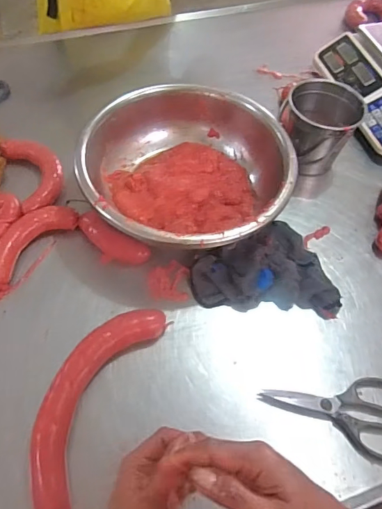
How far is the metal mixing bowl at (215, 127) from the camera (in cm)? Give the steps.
Endpoints: (74, 165), (298, 165)
True span ≈ 38.3 cm
Span in the image = 298 - 74 = 224 px
Focal length ≈ 420 px
Distance from the camera = focal length × true span / span in the image = 420 × 38.3 / 224 = 71.8 cm
